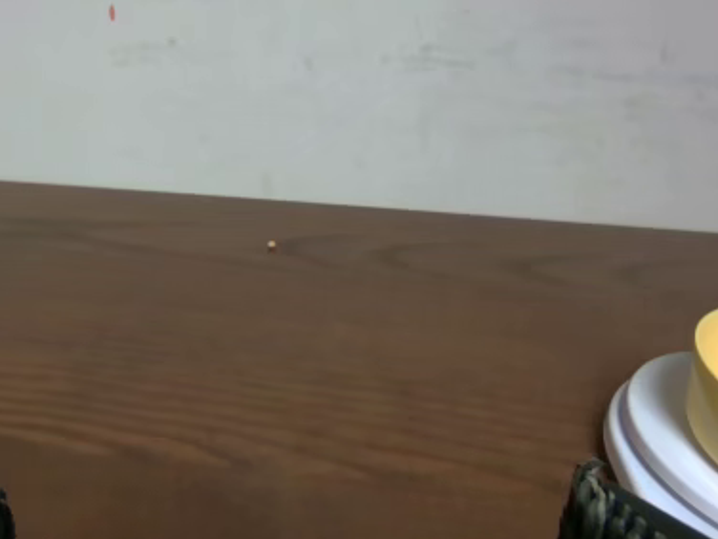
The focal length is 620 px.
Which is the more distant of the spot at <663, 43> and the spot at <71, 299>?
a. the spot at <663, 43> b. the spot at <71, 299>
a.
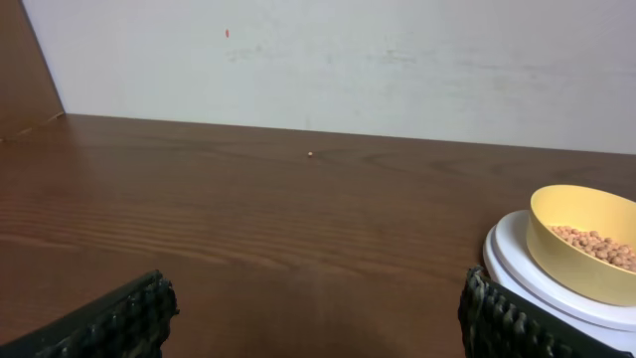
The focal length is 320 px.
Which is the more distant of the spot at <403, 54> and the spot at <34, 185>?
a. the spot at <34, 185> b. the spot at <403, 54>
b.
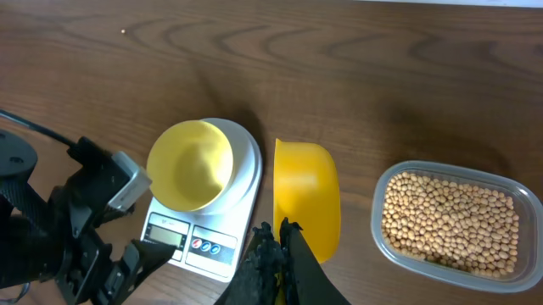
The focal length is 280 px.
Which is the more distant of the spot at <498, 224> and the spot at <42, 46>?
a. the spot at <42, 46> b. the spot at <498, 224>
a.
